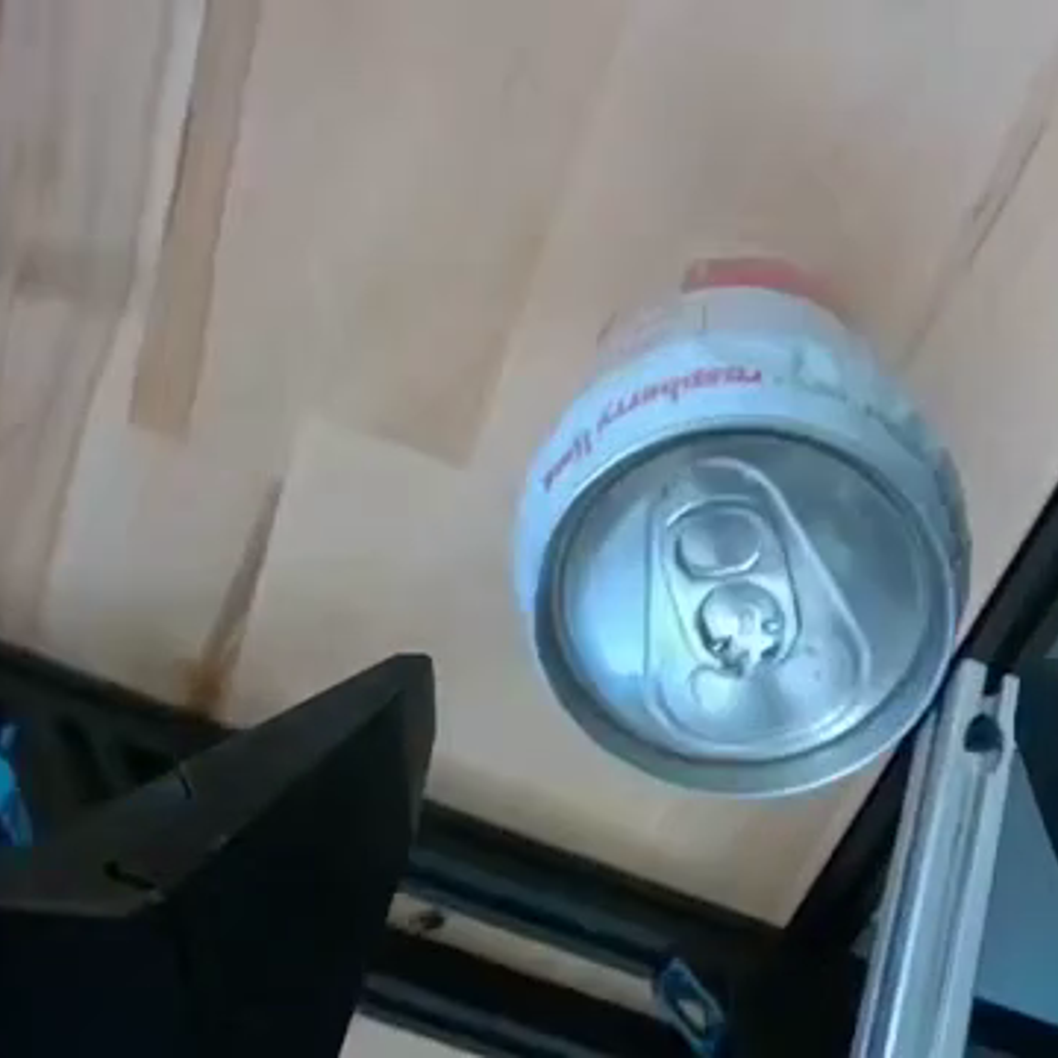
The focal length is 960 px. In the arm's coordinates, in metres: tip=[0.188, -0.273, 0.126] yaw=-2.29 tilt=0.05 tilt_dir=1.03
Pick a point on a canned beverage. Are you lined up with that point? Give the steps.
Canned beverage: pixel (739, 542)
Spot straight below the gripper: (733, 649)
Offset right in the picture: about 0.001 m
Offset up in the picture: about 0.014 m
Picture right, in the arm's axes = (cos(yaw), sin(yaw)) = (cos(-2.29), sin(-2.29)) = (-0.659, -0.752)
Picture up, in the arm's axes = (-sin(yaw), cos(yaw)) = (0.752, -0.659)
Move = offset right * picture right + offset up * picture up = 0.001 * (-0.659, -0.752) + 0.014 * (0.752, -0.659) = (0.010, -0.010) m
Goal = tip + move = (0.188, -0.273) + (0.010, -0.010) = (0.198, -0.283) m
Length of the move = sqrt(0.010^2 + (-0.010)^2) = 0.014 m
Lined up (within 0.02 m)? 0.014 < 0.02, so yes
